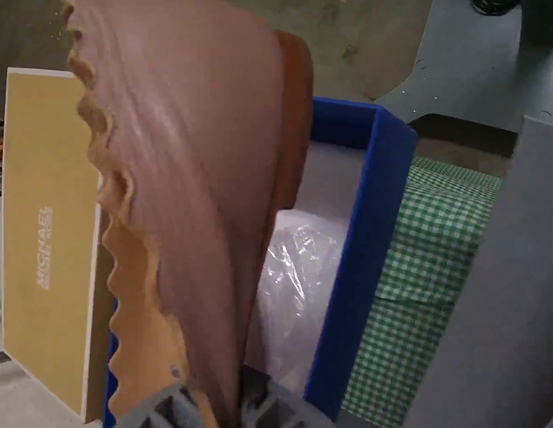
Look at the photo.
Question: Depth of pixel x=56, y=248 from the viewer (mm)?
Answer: 313 millimetres

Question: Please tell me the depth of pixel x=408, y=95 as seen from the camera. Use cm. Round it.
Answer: 109 centimetres

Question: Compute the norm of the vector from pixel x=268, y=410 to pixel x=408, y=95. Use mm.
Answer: 1104 millimetres

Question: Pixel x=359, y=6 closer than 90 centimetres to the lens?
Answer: Nope

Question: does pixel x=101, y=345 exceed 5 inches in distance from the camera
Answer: Yep

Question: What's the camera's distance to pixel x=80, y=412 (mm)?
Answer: 313 millimetres

